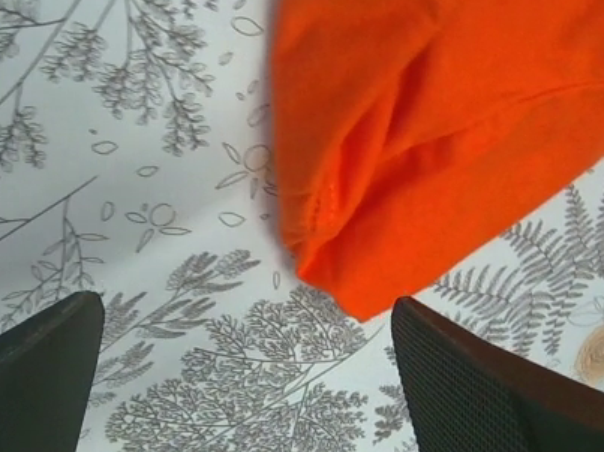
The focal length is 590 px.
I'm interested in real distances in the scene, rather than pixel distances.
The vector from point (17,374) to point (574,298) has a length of 26.7cm.
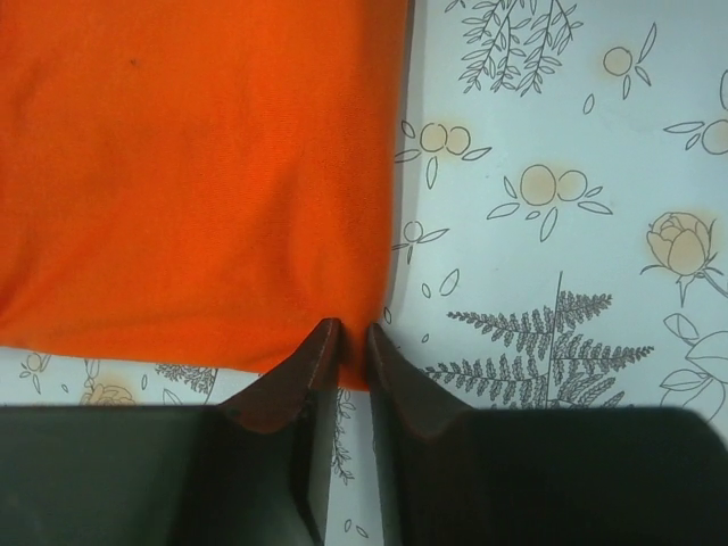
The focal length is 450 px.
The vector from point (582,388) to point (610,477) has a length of 12.3cm.
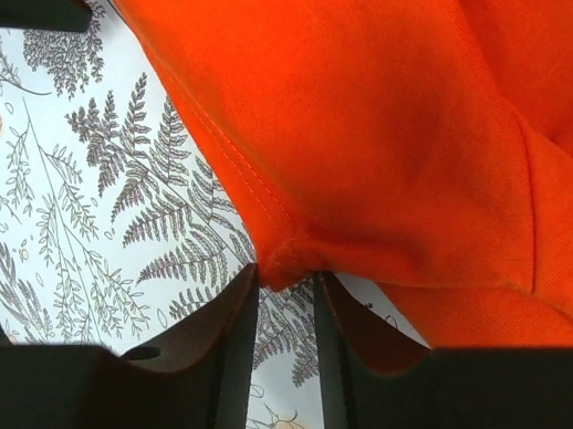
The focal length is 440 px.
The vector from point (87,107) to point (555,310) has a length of 19.1cm.
